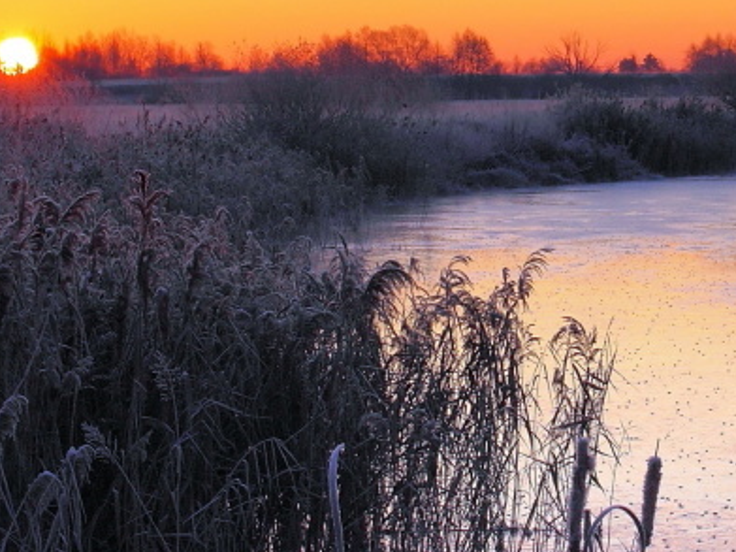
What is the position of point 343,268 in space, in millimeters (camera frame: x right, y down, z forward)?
(-92, -30, 6394)

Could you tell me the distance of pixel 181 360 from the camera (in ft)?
19.3

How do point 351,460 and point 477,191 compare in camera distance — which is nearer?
point 351,460

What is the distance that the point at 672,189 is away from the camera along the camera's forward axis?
3308 cm

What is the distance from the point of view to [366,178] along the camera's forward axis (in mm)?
29866

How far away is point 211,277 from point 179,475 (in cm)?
94

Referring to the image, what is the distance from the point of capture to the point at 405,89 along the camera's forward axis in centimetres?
3634

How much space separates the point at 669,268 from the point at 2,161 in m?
6.96

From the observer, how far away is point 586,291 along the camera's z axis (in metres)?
15.2

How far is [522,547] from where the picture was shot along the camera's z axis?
6.19 m

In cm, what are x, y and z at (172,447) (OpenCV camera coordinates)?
(-64, 57, 549)

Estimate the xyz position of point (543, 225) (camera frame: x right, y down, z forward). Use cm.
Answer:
(257, -75, 2364)

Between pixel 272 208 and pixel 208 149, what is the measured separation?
5288 mm

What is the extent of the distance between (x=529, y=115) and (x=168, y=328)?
3447 cm

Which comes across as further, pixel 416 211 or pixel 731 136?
pixel 731 136

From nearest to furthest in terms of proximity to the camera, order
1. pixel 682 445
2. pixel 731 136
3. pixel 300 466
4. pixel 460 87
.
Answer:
pixel 300 466 < pixel 682 445 < pixel 731 136 < pixel 460 87

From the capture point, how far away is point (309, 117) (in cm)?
3244

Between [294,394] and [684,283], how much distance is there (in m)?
10.5

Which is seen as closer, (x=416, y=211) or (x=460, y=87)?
(x=416, y=211)

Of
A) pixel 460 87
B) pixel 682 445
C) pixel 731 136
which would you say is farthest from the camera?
pixel 460 87

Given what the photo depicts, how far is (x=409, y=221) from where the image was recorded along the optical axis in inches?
981

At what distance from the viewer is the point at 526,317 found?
12471 millimetres

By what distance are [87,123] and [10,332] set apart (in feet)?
61.3
